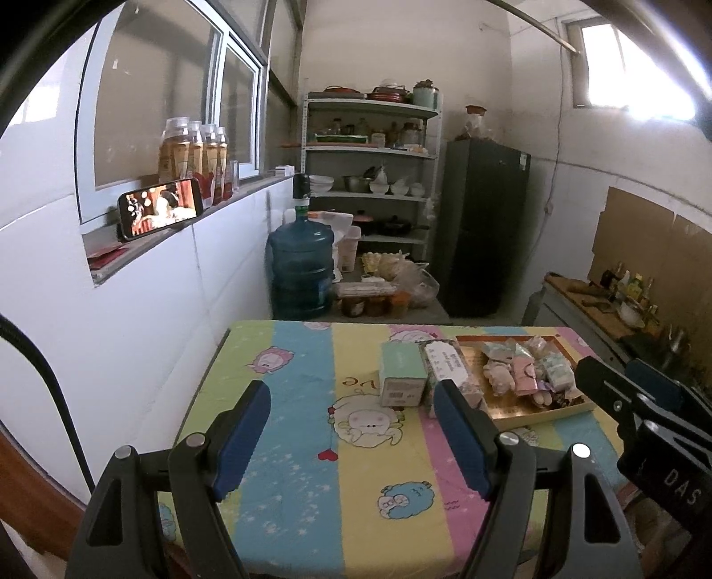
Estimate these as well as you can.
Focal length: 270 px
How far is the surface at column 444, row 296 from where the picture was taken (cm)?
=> 218.4 centimeters.
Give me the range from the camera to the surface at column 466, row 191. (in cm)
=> 171.6 centimeters.
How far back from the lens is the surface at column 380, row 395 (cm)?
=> 43.5 centimeters.
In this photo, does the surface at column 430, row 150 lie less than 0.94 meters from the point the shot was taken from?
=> No.
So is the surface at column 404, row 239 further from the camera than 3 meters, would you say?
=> No.
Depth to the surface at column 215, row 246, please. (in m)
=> 0.532 meters.
